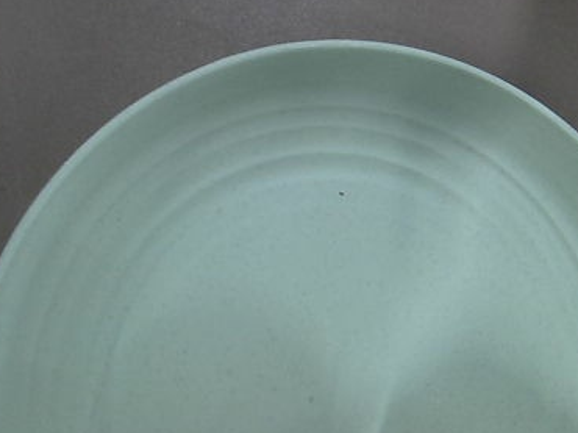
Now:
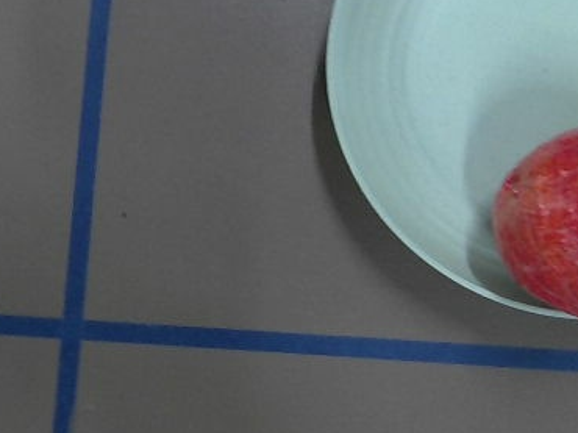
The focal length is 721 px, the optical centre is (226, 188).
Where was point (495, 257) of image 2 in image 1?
out of view
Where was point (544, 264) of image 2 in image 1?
out of view
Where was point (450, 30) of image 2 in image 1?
[195, 301]
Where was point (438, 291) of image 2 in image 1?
out of view
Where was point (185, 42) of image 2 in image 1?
out of view
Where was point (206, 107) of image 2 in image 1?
out of view
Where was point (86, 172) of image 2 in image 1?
out of view
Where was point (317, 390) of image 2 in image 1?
out of view
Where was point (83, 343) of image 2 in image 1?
out of view
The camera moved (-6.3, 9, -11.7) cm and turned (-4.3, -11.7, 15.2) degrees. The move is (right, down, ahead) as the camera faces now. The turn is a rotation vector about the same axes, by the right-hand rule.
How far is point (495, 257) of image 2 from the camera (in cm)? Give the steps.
Match in image 1: out of view, so can't triangulate
Depth ≈ 33.6 cm
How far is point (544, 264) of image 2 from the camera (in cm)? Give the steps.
Match in image 1: out of view, so can't triangulate
Depth ≈ 28.0 cm
